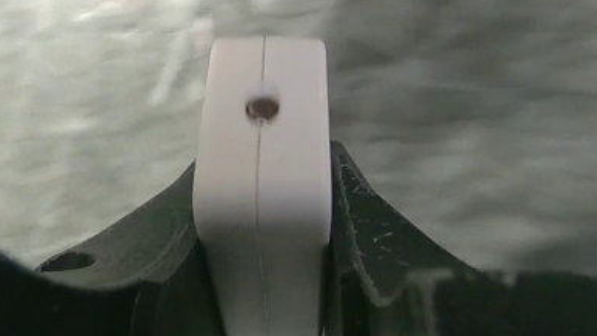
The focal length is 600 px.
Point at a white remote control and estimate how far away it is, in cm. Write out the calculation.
Location: (265, 153)
Opposite edges: (202, 241), (328, 241)
Size in pixels = 328 − 202 = 126 px
True size ≈ 1.8 cm
Distance = focal length × true size ÷ size in pixels = 600 × 1.8 ÷ 126 = 8.6 cm
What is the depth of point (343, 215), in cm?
9.5
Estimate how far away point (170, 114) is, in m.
0.166
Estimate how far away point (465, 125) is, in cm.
16.8
